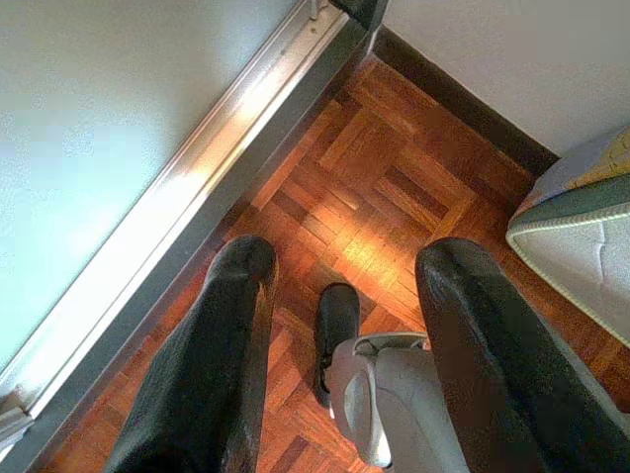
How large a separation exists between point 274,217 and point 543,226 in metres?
0.40

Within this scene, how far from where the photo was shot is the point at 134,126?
1.346 feet

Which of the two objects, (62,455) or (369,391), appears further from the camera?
(62,455)

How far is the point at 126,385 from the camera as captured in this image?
0.63 m

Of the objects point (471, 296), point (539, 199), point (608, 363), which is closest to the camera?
point (471, 296)

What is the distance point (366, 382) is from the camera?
1.034 ft

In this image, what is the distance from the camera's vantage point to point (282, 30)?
0.56m

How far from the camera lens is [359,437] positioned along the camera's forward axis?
33.3cm

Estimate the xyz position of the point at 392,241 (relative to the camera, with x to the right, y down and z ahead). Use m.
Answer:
(0.130, 0.009, 0.681)

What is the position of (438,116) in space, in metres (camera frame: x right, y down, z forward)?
(0.215, -0.209, 0.697)

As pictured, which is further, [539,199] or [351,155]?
[351,155]

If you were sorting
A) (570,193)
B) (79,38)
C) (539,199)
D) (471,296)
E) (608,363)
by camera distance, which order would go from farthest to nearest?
(608,363), (539,199), (570,193), (79,38), (471,296)

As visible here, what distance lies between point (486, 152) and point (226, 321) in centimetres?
71.6

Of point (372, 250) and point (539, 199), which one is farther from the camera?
point (372, 250)

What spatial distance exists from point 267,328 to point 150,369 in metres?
0.03

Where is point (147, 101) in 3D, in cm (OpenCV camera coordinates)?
(-16.7, -13.5, 40.1)

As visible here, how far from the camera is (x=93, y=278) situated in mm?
535

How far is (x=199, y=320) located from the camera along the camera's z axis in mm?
67

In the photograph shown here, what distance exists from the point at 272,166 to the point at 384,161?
193mm

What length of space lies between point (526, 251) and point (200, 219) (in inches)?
19.76

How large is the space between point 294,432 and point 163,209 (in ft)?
1.34

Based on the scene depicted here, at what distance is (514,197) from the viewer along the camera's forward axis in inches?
27.06

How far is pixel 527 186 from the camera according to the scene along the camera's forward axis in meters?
0.69
